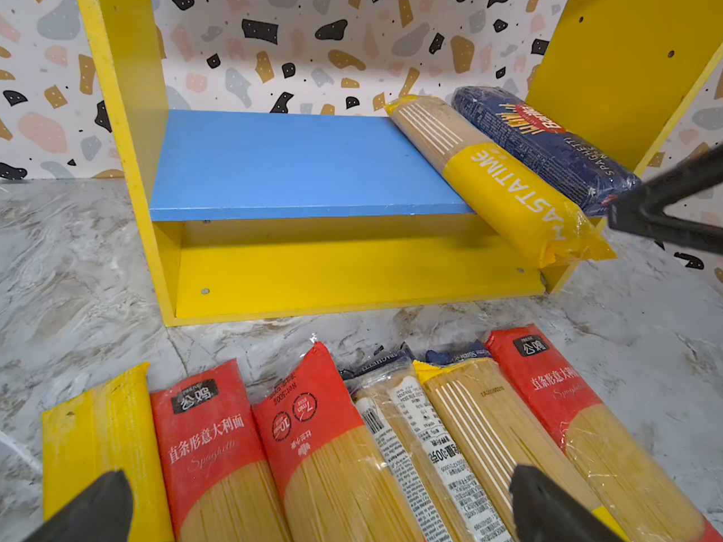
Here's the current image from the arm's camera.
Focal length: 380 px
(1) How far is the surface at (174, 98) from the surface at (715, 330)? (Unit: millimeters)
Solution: Roughly 827 millimeters.
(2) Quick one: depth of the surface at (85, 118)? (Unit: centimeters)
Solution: I'd say 53.1 centimeters.
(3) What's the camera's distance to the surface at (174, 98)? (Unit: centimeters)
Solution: 56.1 centimeters from the camera.
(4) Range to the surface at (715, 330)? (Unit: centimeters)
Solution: Close to 56.0 centimeters.
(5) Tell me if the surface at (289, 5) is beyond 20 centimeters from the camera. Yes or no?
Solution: yes
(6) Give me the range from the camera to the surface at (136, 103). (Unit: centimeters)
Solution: Close to 28.7 centimeters.
